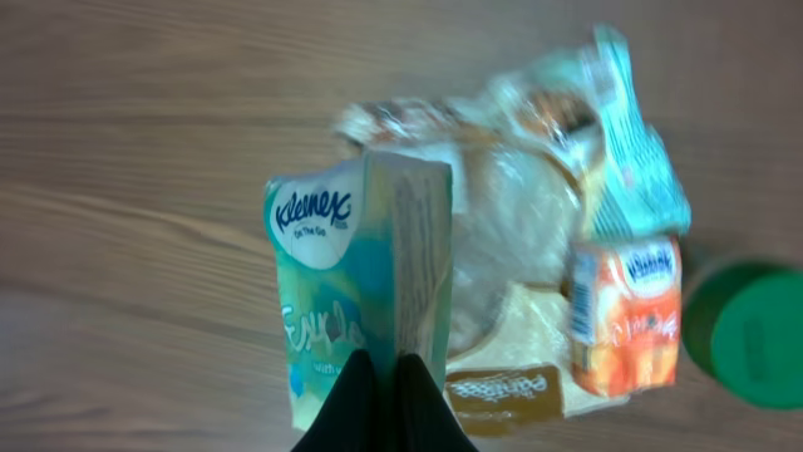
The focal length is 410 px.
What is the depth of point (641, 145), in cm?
22.5
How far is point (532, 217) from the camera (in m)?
0.217
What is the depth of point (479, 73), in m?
0.251
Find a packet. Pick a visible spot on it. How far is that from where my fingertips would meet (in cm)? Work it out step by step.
Where the fingertips would meet: at (397, 373), depth ≈ 9.5 cm
Packet: at (625, 276), depth ≈ 19.2 cm
Forward = object depth - fingertip depth = 19.2 - 9.5 = 9.7 cm
Right of the fingertips ≈ 10.8 cm
Down from the fingertips ≈ -1.0 cm
Total distance = √(forward² + right² + down²) = √(9.7² + 10.8² + (-1.0)²) = 14.6 cm
